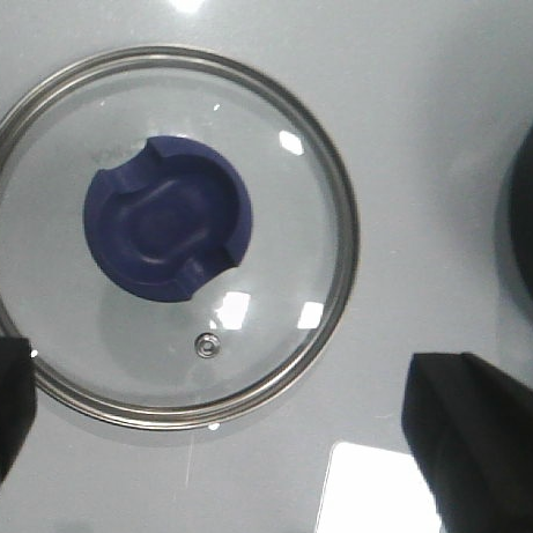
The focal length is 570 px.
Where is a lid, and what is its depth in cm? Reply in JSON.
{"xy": [160, 226], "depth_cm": 20.7}
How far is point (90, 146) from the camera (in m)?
0.263
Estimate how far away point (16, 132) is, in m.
0.258
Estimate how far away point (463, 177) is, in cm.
27.6
